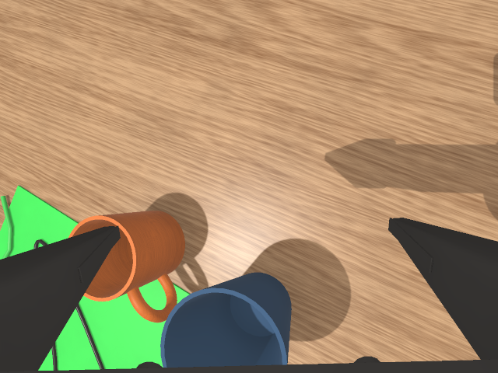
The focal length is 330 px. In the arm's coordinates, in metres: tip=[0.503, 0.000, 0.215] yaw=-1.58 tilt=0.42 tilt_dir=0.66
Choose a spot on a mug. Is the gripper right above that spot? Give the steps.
Mug: at (150, 259)
Going straight down, the gripper lands at: (306, 207)
Gap right in the picture ≈ -0.123 m
Gap up in the picture ≈ -0.038 m
Picture right, in the arm's axes = (cos(yaw), sin(yaw)) = (cos(-1.58), sin(-1.58)) = (-0.009, -1.000)
Picture up, in the arm's axes = (-sin(yaw), cos(yaw)) = (1.000, -0.009)
Move = gap right × picture right + gap up × picture up = -0.123 × (-0.009, -1.000) + (-0.038) × (1.000, -0.009) = (-0.037, 0.123) m
Target = tip + move = (0.503, 0.000) + (-0.037, 0.123) = (0.466, 0.123) m
Length of the move = √((-0.037)² + 0.123²) = 0.128 m
Lined up (within 0.02 m)? 0.128 ≥ 0.02, so no
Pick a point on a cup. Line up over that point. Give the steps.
Cup: at (229, 325)
Going straight down, the gripper lands at: (306, 207)
Gap right in the picture ≈ -0.072 m
Gap up in the picture ≈ -0.107 m
Picture right, in the arm's axes = (cos(yaw), sin(yaw)) = (cos(-1.58), sin(-1.58)) = (-0.009, -1.000)
Picture up, in the arm's axes = (-sin(yaw), cos(yaw)) = (1.000, -0.009)
Move = gap right × picture right + gap up × picture up = -0.072 × (-0.009, -1.000) + (-0.107) × (1.000, -0.009) = (-0.106, 0.073) m
Target = tip + move = (0.503, 0.000) + (-0.106, 0.073) = (0.397, 0.073) m
Length of the move = √((-0.106)² + 0.073²) = 0.129 m
Lined up before the move (within 0.02 m)? 0.129 ≥ 0.02, so no
